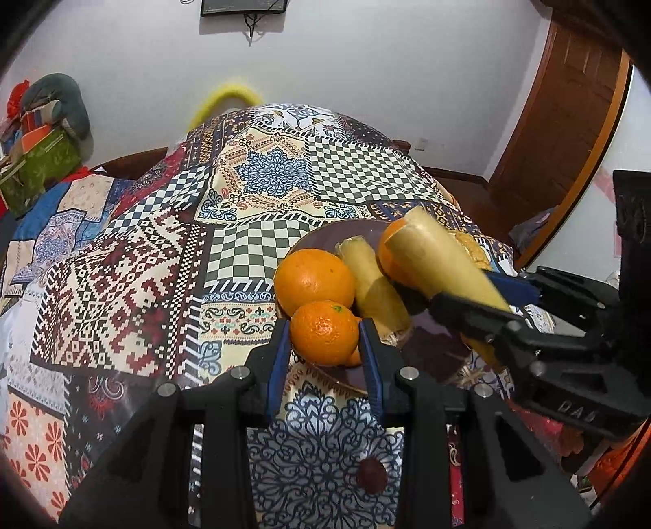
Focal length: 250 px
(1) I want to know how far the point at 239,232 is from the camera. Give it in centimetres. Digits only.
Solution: 26.2
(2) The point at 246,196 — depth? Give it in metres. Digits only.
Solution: 0.320
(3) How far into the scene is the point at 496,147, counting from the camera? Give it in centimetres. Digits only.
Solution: 163.9
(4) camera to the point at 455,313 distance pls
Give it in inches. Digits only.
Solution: 4.4
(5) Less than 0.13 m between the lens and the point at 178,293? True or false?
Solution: False
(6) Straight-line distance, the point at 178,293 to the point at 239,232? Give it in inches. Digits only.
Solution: 3.9
